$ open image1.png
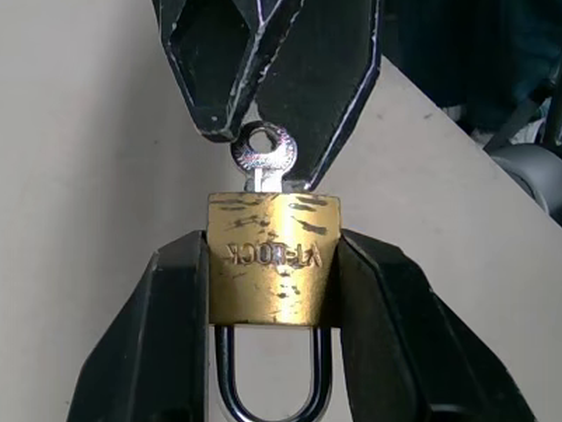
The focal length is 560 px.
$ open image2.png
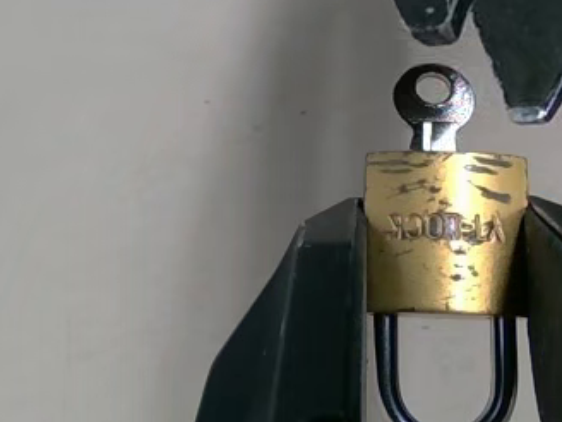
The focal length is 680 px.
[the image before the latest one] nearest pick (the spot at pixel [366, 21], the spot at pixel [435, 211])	the spot at pixel [366, 21]
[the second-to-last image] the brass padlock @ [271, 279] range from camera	0.088 meters
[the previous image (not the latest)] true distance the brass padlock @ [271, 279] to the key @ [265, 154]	0.024 meters
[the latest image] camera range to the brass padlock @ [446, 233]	0.085 meters
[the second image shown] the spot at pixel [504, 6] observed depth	0.088 meters
